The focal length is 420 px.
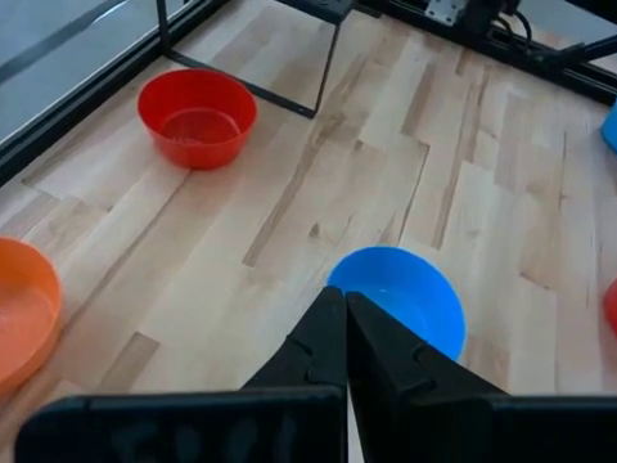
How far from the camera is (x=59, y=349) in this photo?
316 mm

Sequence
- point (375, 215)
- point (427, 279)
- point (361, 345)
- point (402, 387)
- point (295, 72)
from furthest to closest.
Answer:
1. point (295, 72)
2. point (375, 215)
3. point (427, 279)
4. point (361, 345)
5. point (402, 387)

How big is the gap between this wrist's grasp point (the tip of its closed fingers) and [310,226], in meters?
0.303

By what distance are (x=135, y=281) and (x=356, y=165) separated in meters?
0.257

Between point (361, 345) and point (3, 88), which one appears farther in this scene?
point (3, 88)

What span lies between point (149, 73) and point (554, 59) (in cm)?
58.8

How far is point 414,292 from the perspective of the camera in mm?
377

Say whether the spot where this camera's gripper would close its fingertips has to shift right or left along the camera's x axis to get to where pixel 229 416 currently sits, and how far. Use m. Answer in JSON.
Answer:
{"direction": "left", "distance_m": 0.018}

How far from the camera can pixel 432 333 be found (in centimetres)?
36.0

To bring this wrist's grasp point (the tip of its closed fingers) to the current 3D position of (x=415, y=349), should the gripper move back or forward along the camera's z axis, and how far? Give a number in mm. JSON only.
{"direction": "back", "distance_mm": 37}

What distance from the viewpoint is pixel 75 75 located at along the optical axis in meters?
1.645

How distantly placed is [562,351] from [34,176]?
52.3 cm

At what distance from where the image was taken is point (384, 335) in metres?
0.079

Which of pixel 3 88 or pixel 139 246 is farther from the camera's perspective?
pixel 3 88

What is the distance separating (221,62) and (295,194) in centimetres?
21.7

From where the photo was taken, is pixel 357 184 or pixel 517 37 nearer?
pixel 357 184

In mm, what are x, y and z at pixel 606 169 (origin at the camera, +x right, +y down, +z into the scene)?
(389, -82, 537)

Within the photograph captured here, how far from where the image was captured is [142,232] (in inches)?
14.91

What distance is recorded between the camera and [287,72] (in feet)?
1.739

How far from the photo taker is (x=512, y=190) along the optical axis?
0.485 meters

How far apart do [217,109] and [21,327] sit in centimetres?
28.8

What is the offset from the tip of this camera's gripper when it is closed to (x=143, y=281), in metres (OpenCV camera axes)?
(-0.152, 0.022, 0.246)

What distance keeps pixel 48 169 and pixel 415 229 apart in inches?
14.39

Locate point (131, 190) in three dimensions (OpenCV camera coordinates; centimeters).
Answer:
(-16.9, -3.9, 39.9)

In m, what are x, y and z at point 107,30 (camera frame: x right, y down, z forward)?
(-0.881, -0.881, 1.820)

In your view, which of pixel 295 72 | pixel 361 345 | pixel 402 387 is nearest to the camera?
pixel 402 387

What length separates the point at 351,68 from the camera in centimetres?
55.4
